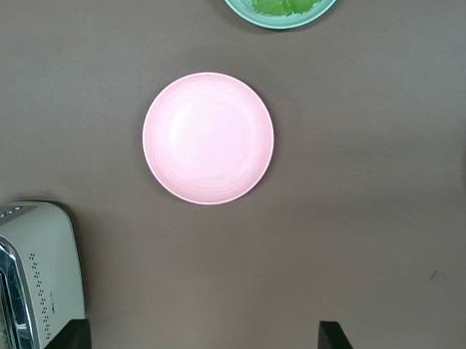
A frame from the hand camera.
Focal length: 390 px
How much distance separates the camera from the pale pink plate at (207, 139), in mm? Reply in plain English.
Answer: Somewhere near 607 mm.
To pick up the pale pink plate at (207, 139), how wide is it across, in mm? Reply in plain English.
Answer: I'd put it at 200 mm.
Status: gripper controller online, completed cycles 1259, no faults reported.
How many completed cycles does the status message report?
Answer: 1259 cycles
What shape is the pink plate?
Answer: The pink plate is round.
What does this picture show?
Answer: A grey surface seen from above holds a pink plate, part of a mint green dish with something leafy and green on it, and a pale appliance with a shiny panel at the left edge.
